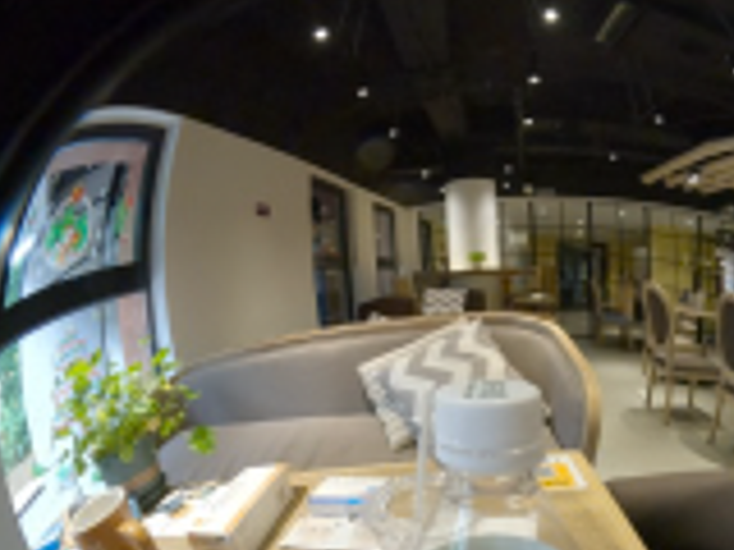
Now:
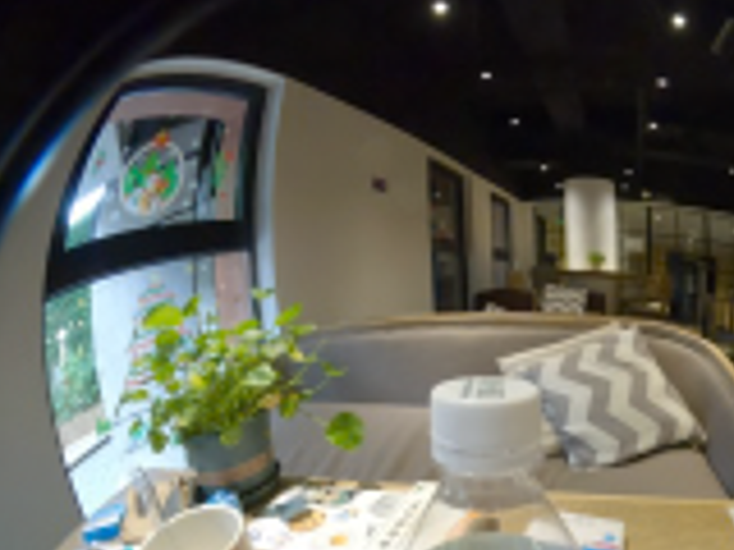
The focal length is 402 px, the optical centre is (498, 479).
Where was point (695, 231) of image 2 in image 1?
[581, 219]
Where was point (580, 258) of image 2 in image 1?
[461, 259]
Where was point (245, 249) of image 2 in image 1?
[143, 290]
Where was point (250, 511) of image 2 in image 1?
[145, 511]
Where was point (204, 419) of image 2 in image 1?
[109, 443]
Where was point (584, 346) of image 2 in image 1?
[430, 343]
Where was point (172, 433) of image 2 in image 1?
[89, 459]
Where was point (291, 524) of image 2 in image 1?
[171, 516]
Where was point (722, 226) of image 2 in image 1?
[606, 212]
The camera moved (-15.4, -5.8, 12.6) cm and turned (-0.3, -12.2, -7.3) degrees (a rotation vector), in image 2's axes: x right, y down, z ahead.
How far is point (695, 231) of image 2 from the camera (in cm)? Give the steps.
Same point in image 1: (581, 219)
Lens distortion: too large to triangulate
Estimated depth: about 462.2 cm
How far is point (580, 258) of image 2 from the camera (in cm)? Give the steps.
Same point in image 1: (461, 259)
Lens distortion: too large to triangulate
Estimated depth: about 437.2 cm
